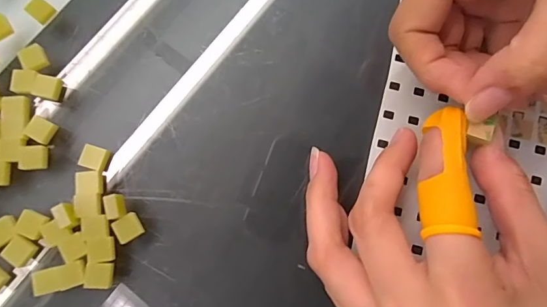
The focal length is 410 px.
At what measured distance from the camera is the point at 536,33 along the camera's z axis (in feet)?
0.436

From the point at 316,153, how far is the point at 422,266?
61mm

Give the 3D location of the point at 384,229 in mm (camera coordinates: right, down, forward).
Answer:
(41, 28, 149)

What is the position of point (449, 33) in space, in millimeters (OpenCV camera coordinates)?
(74, -51, 169)

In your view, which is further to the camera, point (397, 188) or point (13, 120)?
point (13, 120)

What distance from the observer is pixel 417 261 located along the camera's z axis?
0.147 meters

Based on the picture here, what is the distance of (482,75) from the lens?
0.147 meters

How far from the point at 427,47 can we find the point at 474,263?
82 millimetres

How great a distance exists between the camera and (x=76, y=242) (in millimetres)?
180

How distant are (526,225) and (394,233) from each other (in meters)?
0.048

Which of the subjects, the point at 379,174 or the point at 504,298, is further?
the point at 379,174

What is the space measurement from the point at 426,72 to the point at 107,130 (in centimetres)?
82.5

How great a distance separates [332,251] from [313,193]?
0.024 metres

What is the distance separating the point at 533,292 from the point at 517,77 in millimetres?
72

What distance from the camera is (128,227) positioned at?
18.1cm

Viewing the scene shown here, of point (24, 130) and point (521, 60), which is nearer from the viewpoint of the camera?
point (521, 60)

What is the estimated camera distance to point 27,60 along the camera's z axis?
0.191m

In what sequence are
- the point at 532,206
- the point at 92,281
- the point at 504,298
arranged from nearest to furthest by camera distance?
the point at 504,298
the point at 532,206
the point at 92,281

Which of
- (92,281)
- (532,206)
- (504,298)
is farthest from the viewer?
(92,281)

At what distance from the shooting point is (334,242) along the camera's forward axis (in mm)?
160

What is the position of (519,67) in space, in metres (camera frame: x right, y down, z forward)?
(0.082, -0.029, 0.134)

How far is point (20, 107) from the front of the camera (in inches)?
7.50

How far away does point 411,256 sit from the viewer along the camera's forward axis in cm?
14.7
